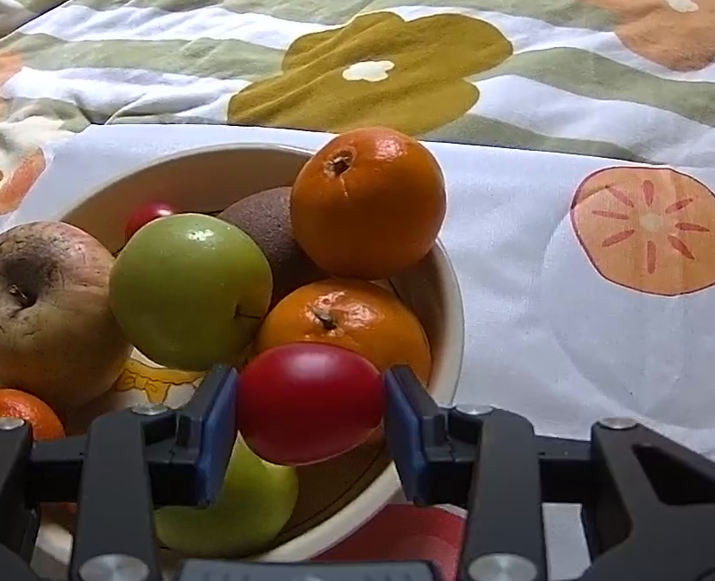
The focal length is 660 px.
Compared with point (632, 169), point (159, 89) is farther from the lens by 39.1 cm.
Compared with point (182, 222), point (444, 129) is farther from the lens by 35.6 cm.
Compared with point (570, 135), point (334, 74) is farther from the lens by 9.7 cm.
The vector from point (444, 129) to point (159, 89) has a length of 34.2 cm.
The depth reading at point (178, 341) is 20.9 cm.
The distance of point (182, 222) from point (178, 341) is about 4.0 cm.
